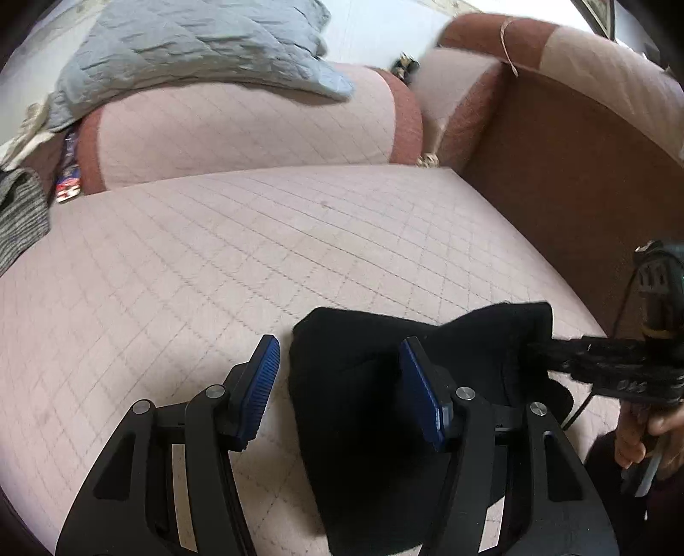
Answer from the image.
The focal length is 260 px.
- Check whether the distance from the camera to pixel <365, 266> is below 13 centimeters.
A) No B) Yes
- A)
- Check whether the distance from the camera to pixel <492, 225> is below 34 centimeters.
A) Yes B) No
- B)
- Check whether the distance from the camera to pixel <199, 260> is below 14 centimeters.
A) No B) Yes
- A)
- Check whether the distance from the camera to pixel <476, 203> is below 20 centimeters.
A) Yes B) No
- B)
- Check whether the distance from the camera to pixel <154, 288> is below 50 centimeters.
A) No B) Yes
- B)
